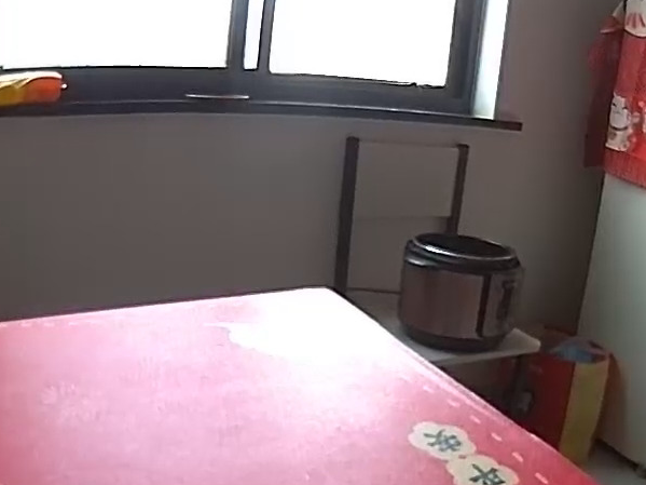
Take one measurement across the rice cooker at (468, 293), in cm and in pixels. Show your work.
Actual size ≈ 25.4 cm
Edges: (400, 286), (515, 298)
Apparent size = √((515 - 400)² + (298 - 286)²) = 116 px
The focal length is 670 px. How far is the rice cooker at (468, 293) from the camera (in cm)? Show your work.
Distance from the camera = focal length · actual size / apparent size = 670 · 25.4 / 116 = 146.7 cm
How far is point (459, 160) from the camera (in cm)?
175.7
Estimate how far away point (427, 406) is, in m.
0.578
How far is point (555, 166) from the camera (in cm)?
193.1
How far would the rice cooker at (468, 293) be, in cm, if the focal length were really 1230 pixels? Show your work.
Distance from the camera = focal length · actual size / apparent size = 1230 · 25.4 / 116 = 269.3 cm
